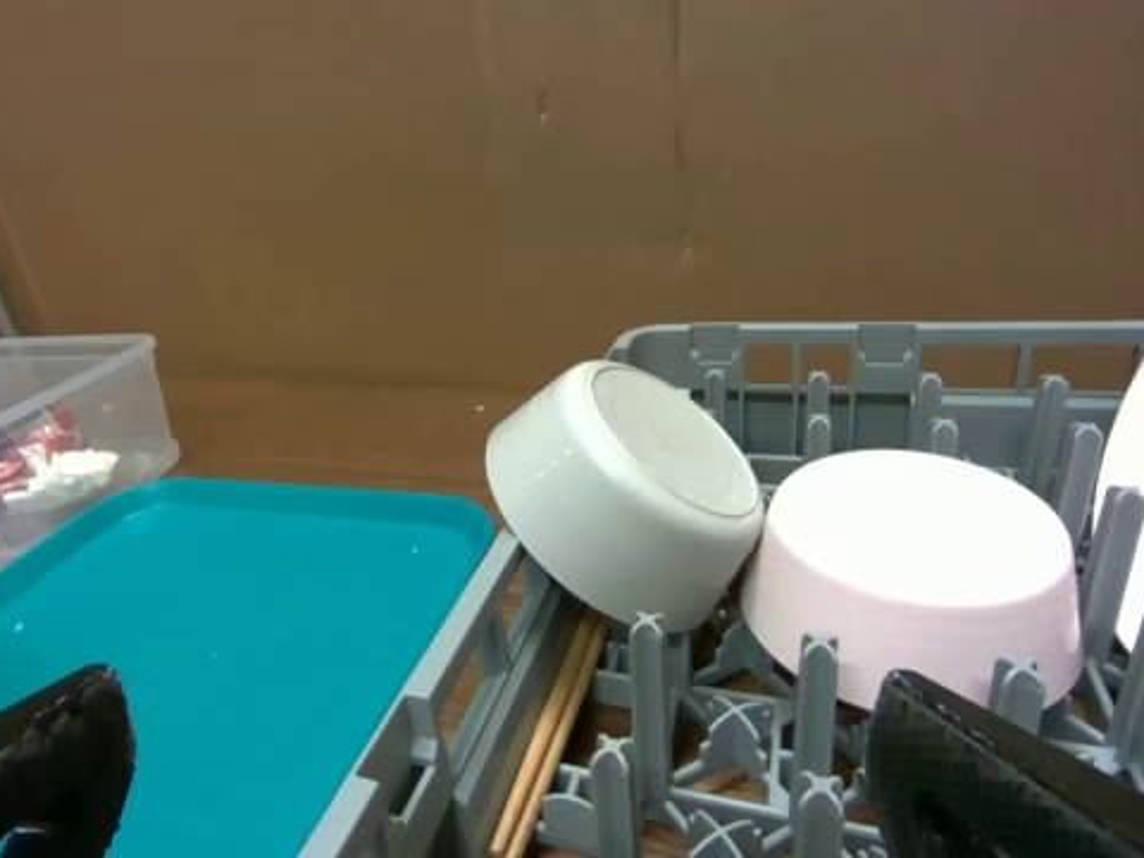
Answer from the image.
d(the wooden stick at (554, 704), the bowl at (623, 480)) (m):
0.097
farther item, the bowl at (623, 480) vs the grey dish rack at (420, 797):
bowl
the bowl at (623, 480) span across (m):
0.100
